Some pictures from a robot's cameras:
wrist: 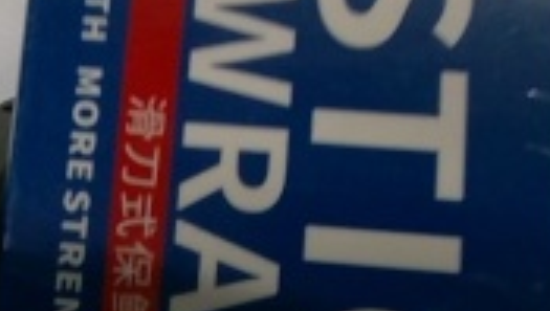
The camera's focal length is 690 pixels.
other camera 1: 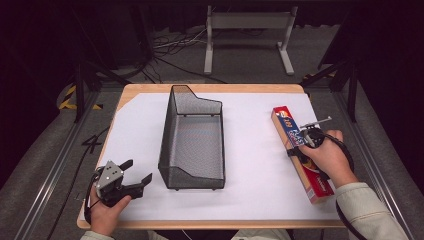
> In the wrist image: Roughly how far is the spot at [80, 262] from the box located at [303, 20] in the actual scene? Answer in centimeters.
Approximately 2.8 cm
